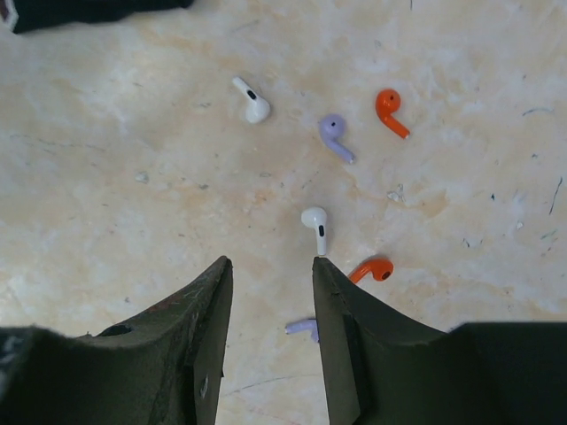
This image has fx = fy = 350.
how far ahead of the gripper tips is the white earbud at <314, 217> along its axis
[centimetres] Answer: 6.4 centimeters.
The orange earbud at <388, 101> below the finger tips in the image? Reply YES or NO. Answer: NO.
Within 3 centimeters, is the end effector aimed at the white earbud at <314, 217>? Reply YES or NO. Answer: NO.
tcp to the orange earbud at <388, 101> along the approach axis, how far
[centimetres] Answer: 10.7 centimeters.
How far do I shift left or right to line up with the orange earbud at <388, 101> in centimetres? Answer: Right: 6.8 centimeters.
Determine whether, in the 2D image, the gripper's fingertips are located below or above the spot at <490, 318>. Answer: Above.
